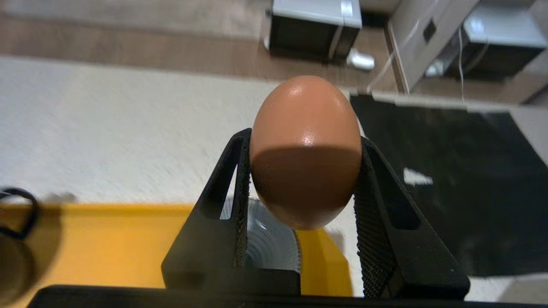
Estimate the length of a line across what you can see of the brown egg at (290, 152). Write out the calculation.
Real size: about 3.9 cm
Edges: (249, 152), (361, 152)
Size in the image = 361 - 249 = 112 px
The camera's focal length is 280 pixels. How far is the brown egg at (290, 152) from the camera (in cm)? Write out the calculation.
Depth = focal length * real size / size in the image = 280 * 3.9 / 112 = 9.8 cm
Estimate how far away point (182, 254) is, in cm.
6.8
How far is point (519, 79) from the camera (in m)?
1.831
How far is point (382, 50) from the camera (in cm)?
184.0
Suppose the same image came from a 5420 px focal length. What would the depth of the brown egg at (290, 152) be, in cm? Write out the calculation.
Depth = focal length * real size / size in the image = 5420 * 3.9 / 112 = 188.7 cm
